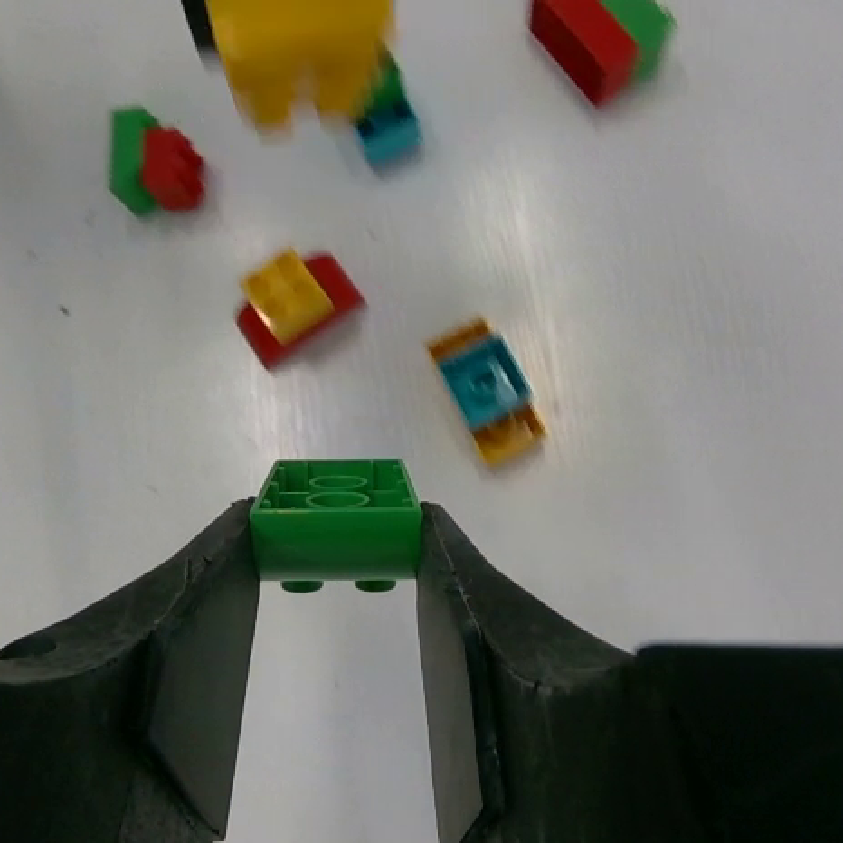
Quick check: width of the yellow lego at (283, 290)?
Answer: 30 millimeters
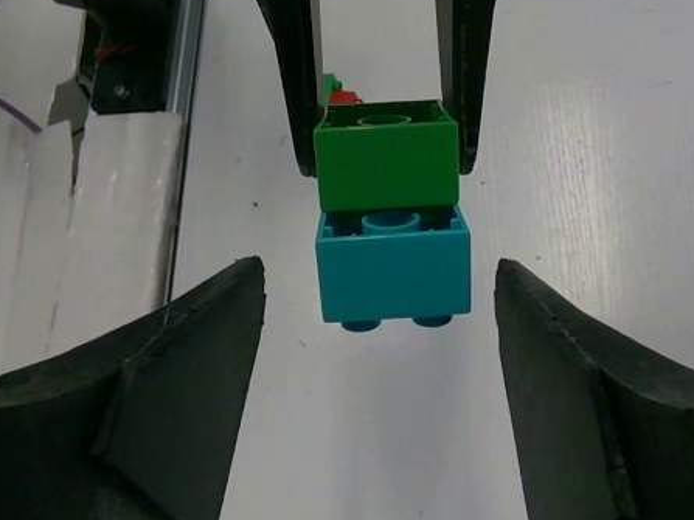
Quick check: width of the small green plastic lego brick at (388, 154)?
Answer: 30 millimeters
